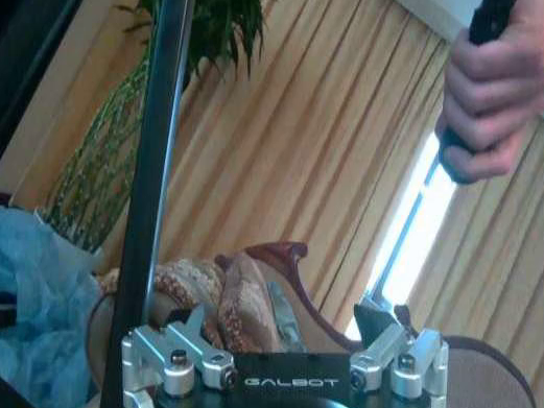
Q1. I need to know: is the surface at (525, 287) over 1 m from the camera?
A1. Yep.

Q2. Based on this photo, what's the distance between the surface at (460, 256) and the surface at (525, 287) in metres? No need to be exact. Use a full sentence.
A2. Going straight from the surface at (460, 256) to the surface at (525, 287) covers 0.5 m.

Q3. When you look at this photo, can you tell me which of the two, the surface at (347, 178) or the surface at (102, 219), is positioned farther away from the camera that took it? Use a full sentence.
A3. Of the two, the surface at (347, 178) and the surface at (102, 219), the farther is the surface at (347, 178).

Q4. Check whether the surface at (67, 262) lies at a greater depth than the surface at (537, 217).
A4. Nope.

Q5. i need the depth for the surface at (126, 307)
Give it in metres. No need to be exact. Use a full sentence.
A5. From the lens, the surface at (126, 307) is about 0.3 m away.

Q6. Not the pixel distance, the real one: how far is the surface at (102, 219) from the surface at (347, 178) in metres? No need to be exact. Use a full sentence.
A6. The vector from the surface at (102, 219) to the surface at (347, 178) has a length of 1.5 m.

